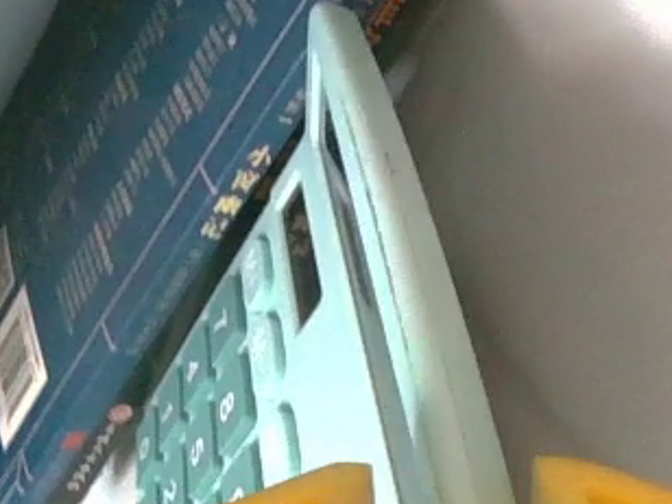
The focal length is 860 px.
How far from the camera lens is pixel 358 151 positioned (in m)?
0.13

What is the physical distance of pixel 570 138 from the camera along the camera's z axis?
18.7cm

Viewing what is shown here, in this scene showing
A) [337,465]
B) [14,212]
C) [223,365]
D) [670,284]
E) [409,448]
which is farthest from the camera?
[14,212]

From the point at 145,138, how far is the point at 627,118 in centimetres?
11.4

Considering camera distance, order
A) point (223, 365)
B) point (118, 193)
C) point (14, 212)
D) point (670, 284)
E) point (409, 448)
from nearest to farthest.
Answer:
point (409, 448), point (670, 284), point (223, 365), point (118, 193), point (14, 212)

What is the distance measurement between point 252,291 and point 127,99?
71 millimetres

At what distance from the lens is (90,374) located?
0.740 feet

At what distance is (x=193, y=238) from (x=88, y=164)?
0.175 feet

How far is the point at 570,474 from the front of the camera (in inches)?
3.31

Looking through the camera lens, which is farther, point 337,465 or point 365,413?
point 365,413

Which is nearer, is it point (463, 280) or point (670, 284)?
point (670, 284)

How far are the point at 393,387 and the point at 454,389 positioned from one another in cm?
2.4

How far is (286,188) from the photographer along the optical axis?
174 millimetres

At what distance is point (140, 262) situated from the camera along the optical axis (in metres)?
0.21

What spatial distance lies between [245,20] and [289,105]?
25mm

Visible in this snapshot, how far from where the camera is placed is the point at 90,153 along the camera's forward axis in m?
0.23

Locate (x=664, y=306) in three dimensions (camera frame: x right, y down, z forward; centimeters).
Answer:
(6.3, 1.1, 16.0)

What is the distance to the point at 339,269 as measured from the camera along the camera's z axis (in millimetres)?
141

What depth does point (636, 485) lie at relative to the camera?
0.08 meters

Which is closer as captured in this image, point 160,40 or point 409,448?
point 409,448

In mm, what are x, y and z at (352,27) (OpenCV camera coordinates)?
(3, -40, 153)

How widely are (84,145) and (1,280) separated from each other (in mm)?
59

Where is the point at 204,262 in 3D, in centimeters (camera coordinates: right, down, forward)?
(-3.0, 0.2, 20.3)
